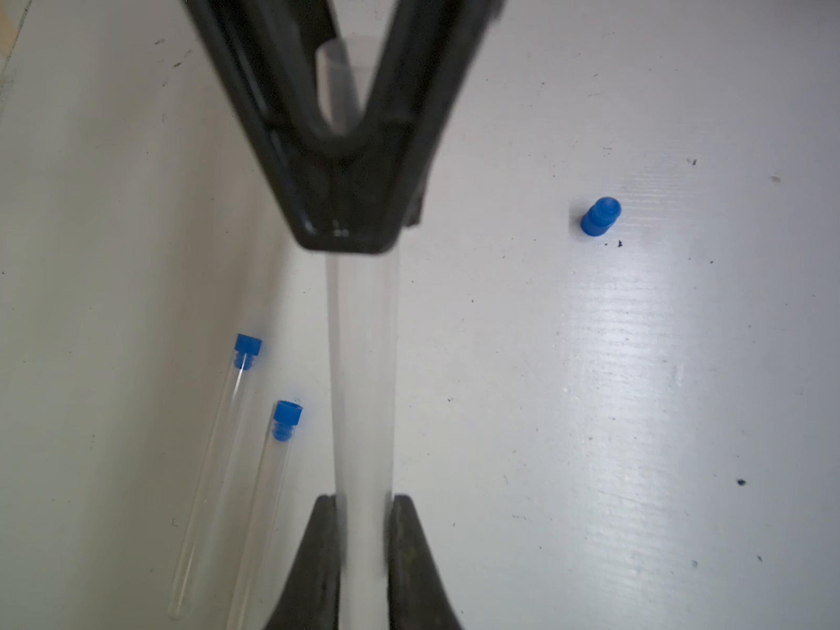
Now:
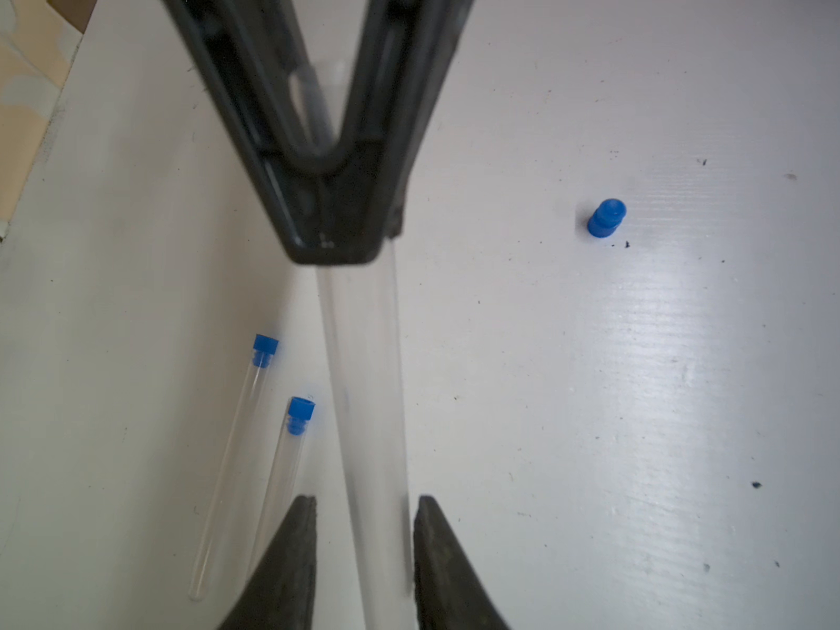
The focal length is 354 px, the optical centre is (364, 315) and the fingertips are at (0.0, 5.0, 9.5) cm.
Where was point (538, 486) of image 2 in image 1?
[532, 488]
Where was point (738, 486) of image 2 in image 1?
[724, 483]
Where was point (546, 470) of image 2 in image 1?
[540, 472]
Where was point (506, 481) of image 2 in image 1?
[500, 484]
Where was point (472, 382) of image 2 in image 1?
[466, 384]
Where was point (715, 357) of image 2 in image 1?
[703, 357]
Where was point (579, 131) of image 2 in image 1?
[573, 126]
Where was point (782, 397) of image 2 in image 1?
[766, 396]
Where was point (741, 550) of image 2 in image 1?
[726, 546]
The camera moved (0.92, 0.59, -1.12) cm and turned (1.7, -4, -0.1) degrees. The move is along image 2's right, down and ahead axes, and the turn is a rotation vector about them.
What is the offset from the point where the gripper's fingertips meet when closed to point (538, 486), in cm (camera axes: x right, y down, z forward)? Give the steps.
Match in image 1: (532, 488)
Lens distortion: small
Without the rotation = (532, 488) rotated by (-1.7, 4, 0.1) degrees = (566, 508)
Disparity in x = 566 − 538 = 28 px
Pixels from centre = 566 − 364 = 202 px
Depth = (focal length × move right − pixels from centre × move ahead) / disparity = (354 × 0.92 − 202 × (-1.12)) / 28 = (325.68 − (-226.24)) / 28 = 551.92 / 28 = 19.7 cm
Right of the camera ≈ 9.7 cm
Down from the camera ≈ 8.9 cm
Offset = (right, down, depth) − fingertips = (9.7, 8.9, 19.7) − (0.0, 5.0, 9.5) = (9.7, 3.9, 10.2) cm
Between the fingers? no
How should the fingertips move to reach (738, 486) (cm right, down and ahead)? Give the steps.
Match in image 1: (724, 483)
Lens distortion: small
Without the rotation = (724, 483) rotated by (-1.7, 4, 0.1) degrees = (784, 511)
Disparity in x = 784 − 738 = 46 px
Pixels from centre = 784 − 364 = 420 px
Depth = (focal length × move right − pixels from centre × move ahead) / disparity = (354 × 0.92 − 420 × (-1.12)) / 46 = (325.68 − (-470.4)) / 46 = 796.08 / 46 = 17.3 cm
Right of the camera ≈ 18.4 cm
Down from the camera ≈ 7.9 cm
Offset = (right, down, depth) − fingertips = (18.4, 7.9, 17.3) − (0.0, 5.0, 9.5) = (18.4, 2.9, 7.8) cm
Between the fingers? no
